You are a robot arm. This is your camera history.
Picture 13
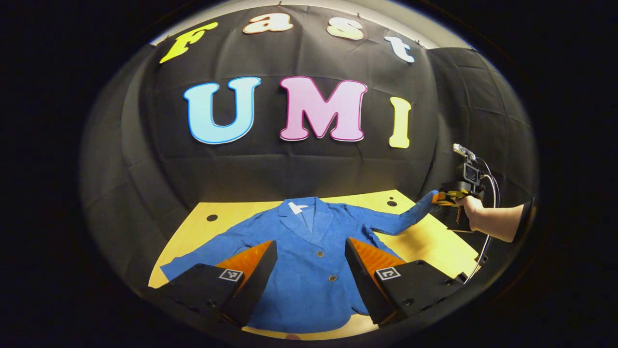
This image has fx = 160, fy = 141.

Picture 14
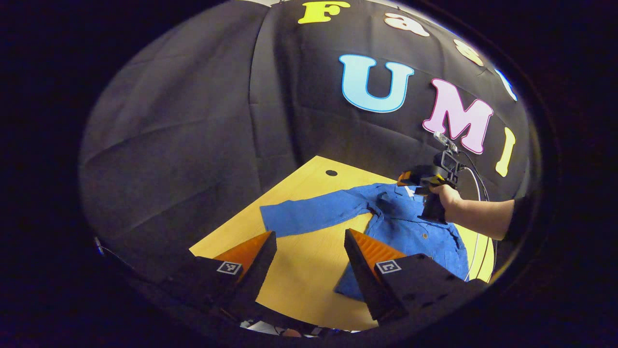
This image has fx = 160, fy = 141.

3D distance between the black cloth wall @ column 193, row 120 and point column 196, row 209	51.8 cm
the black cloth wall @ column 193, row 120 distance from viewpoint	52.3 cm
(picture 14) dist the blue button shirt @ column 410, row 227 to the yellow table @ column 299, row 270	36.6 cm
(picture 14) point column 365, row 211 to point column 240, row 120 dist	74.7 cm
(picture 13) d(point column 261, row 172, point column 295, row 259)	43.2 cm
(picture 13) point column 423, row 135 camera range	72.8 cm
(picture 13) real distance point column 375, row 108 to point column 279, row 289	82.3 cm
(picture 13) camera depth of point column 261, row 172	65.3 cm
